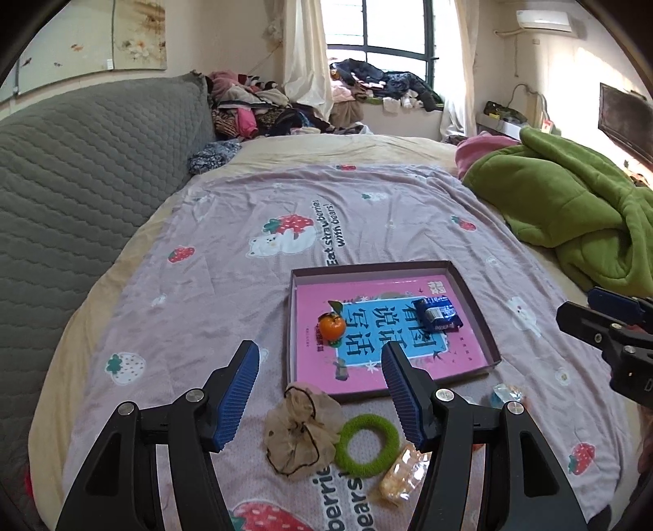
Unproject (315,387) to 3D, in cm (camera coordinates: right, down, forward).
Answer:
(-0.8, 11.5, 25.3)

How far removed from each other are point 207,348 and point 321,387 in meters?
0.179

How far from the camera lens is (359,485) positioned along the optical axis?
21.0cm

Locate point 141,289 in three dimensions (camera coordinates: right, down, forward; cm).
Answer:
(-38.2, 2.0, 43.3)

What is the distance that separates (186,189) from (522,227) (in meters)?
1.113

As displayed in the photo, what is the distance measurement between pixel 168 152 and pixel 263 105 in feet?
3.206

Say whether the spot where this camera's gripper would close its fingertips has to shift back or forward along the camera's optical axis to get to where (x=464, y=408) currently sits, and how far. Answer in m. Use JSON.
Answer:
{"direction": "back", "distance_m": 0.064}

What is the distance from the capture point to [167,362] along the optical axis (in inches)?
12.61

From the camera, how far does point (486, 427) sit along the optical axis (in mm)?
60

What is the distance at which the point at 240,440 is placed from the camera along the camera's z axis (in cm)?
24.9

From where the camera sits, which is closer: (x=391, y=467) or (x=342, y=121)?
(x=391, y=467)

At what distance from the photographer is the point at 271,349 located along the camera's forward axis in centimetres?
34.9

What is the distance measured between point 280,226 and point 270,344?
31.5 centimetres

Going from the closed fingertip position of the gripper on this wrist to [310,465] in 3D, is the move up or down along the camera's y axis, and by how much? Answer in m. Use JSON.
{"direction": "down", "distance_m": 0.157}

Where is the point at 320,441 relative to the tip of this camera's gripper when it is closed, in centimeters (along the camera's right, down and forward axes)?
(-0.2, 13.0, 9.1)

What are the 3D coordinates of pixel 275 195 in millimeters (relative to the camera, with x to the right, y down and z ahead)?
(-137, -249, 700)

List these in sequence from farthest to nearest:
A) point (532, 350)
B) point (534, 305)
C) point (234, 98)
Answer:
point (234, 98), point (534, 305), point (532, 350)

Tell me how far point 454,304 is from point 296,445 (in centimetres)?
33.6

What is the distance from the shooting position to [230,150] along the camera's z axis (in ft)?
3.793

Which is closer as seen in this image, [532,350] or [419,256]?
[532,350]

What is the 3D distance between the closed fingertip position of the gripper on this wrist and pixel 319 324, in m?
0.229

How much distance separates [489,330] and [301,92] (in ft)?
7.555

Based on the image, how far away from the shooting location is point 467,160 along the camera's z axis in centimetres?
71.7

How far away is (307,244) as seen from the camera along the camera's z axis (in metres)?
0.527

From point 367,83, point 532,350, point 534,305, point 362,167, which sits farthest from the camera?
point 367,83

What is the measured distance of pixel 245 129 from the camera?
1393 millimetres

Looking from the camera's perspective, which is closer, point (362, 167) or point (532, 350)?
point (532, 350)
